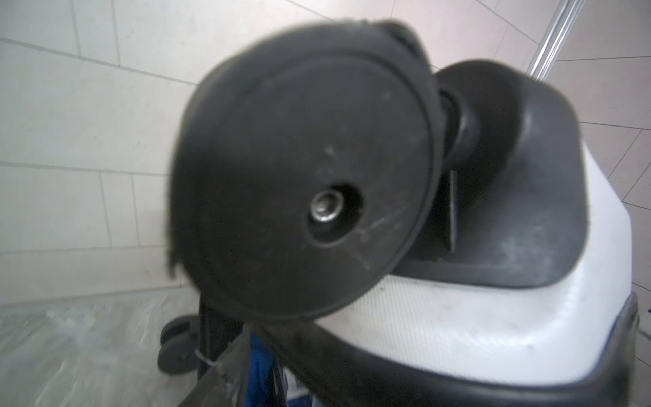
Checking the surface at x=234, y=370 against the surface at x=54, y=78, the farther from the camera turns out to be the surface at x=54, y=78.
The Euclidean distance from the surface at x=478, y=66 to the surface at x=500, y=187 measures 3 centimeters.
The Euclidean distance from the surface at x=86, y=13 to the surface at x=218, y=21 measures 15 centimeters.
